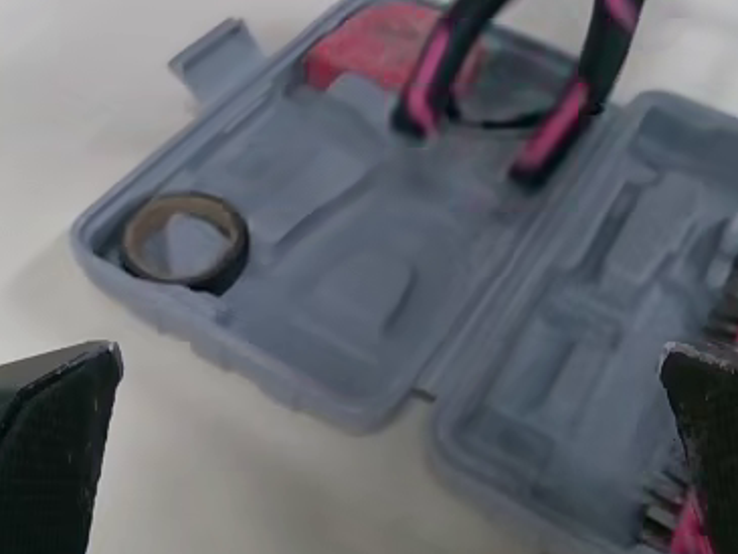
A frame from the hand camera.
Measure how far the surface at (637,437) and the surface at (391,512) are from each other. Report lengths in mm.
77 mm

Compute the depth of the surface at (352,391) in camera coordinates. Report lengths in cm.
Roughly 23.1 cm from the viewpoint.

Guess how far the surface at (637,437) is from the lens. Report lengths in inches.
Roughly 9.3 in.

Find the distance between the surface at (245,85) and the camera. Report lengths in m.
It's about 0.304 m away.

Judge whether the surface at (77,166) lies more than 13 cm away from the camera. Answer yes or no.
yes

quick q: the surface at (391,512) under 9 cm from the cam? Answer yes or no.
no

